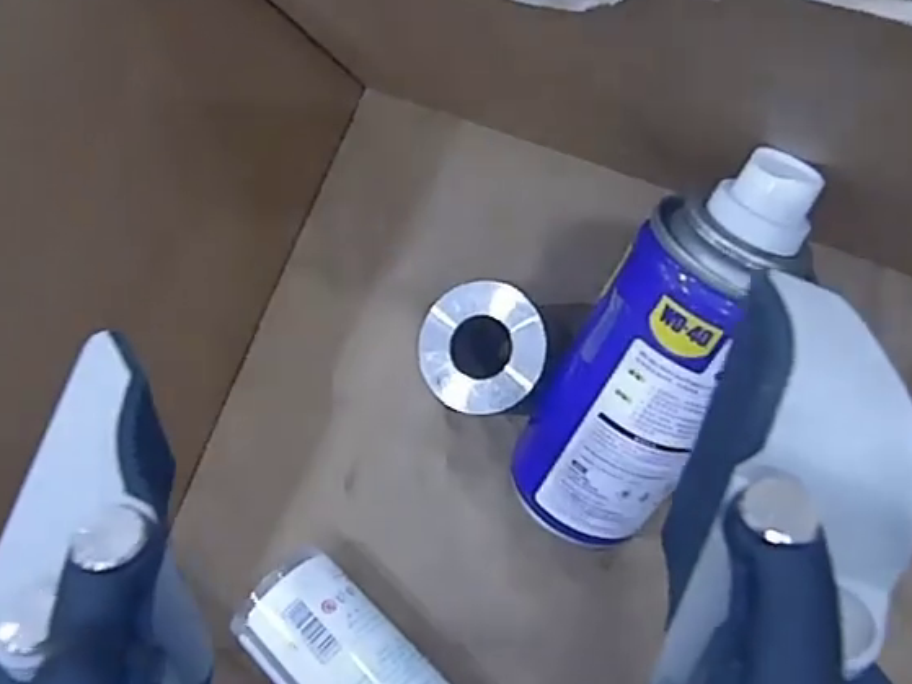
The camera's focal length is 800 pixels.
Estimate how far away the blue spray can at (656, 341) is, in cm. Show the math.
True span ≈ 11.6 cm
Endpoints: (555, 533), (761, 147)
Span in pixels = sqrt((761 - 555)^2 + (533 - 147)^2) = 438 px
Depth = focal length * true span / span in pixels = 800 * 11.6 / 438 = 21.2 cm
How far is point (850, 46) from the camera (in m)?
0.13
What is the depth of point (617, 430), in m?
0.20
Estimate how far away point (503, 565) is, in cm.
27.1
